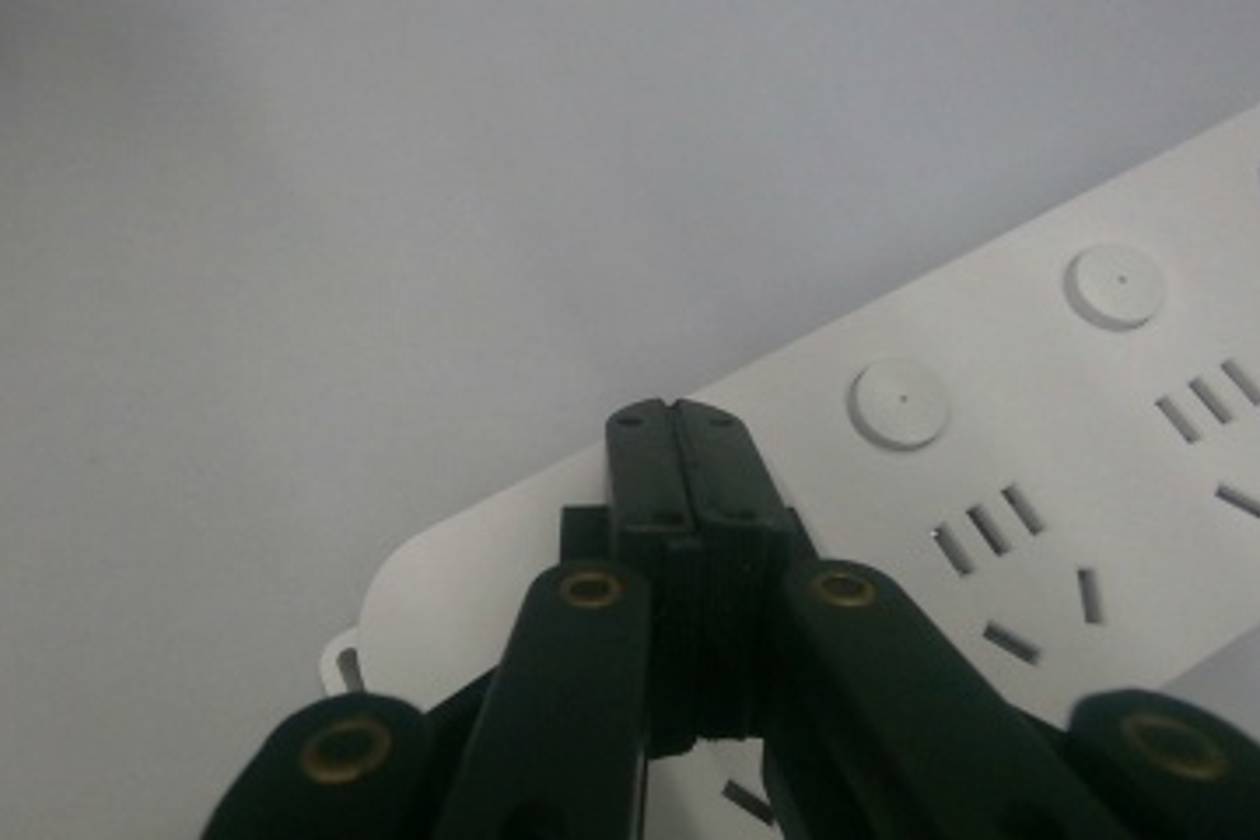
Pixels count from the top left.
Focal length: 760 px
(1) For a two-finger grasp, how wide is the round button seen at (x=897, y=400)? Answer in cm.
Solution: Close to 1.4 cm.
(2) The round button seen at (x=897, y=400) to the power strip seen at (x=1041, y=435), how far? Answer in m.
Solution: About 0.022 m, straight-line.
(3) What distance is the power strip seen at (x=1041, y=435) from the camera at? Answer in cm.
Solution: About 11.1 cm.
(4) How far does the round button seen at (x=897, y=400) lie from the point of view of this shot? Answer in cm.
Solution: Roughly 11.2 cm.
